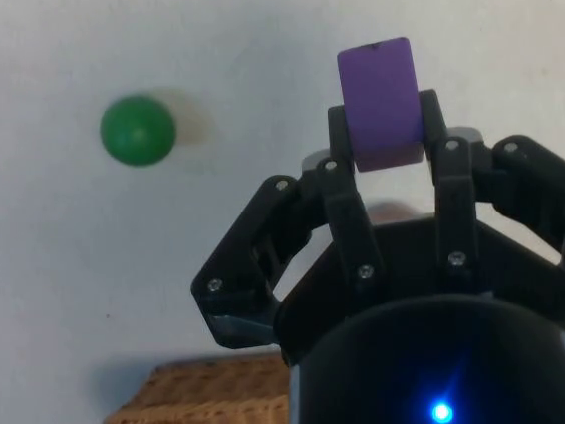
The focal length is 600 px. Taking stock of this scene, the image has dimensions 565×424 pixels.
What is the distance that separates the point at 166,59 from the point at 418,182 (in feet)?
0.601

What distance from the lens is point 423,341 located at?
111 millimetres

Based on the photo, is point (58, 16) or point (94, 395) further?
point (94, 395)

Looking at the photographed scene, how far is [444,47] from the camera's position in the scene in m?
0.356

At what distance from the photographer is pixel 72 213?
437 millimetres

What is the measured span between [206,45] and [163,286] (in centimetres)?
20.4

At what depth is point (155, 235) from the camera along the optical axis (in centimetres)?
44.8

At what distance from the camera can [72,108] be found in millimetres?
385

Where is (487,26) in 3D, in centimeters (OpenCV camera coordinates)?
(11.8, -10.6, 34.8)

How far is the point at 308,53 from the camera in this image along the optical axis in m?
0.360

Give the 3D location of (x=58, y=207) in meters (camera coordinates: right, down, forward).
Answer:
(-0.157, -0.003, 0.433)

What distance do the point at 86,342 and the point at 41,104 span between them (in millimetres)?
225

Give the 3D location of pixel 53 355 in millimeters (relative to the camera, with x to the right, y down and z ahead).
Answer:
(-198, 124, 533)

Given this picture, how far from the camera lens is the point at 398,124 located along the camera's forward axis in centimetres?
19.6

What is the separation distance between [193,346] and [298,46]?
0.284m

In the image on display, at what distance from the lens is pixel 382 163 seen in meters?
0.206

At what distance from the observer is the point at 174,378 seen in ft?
1.706

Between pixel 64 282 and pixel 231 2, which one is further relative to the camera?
pixel 64 282

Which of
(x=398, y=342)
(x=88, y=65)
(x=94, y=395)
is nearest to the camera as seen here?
(x=398, y=342)

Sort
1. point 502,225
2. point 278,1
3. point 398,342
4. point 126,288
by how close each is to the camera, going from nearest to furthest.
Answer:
point 398,342 → point 278,1 → point 502,225 → point 126,288

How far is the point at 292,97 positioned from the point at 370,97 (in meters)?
0.185

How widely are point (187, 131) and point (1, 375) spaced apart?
31.5 centimetres

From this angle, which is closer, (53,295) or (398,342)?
(398,342)
